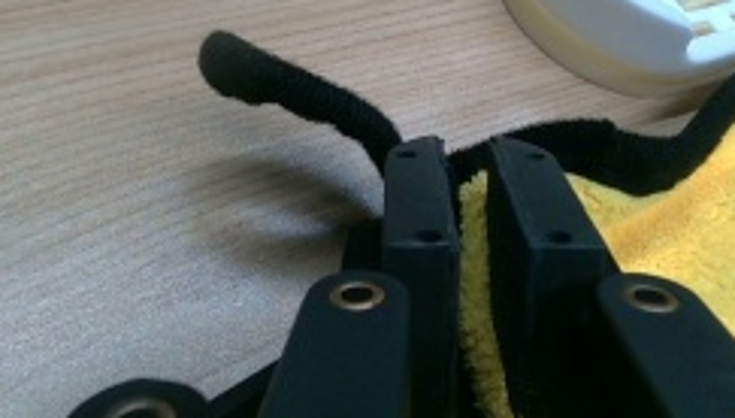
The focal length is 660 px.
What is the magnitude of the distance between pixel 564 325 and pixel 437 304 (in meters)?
0.02

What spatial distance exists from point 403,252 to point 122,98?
0.07m

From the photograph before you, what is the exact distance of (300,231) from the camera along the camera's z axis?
0.393ft

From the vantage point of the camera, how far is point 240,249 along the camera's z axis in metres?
0.12

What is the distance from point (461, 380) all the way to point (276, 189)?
51 mm

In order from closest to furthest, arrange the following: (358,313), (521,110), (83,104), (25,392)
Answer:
(358,313), (25,392), (83,104), (521,110)

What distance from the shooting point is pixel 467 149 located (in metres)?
0.12

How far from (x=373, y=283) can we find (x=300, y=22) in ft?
0.29

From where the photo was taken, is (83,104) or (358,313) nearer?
(358,313)

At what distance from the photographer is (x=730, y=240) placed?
12.8 cm

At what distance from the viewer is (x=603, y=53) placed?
154 mm

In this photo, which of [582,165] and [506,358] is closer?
[506,358]

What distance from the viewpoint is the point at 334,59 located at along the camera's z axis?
144 millimetres

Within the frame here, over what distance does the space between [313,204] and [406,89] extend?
38mm

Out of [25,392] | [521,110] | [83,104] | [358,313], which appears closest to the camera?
[358,313]

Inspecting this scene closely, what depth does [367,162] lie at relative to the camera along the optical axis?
0.389 feet

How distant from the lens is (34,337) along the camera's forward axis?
100 mm

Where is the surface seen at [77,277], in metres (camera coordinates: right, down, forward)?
(-0.045, 0.010, 0.106)

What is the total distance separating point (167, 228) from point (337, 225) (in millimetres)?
30

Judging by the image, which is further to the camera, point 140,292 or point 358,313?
point 140,292

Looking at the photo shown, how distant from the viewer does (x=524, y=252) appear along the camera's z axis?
7.9 cm

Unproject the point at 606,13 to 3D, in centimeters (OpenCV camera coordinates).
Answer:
(5.5, -4.5, 14.6)

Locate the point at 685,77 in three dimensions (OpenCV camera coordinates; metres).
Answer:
(0.080, -0.033, 0.158)
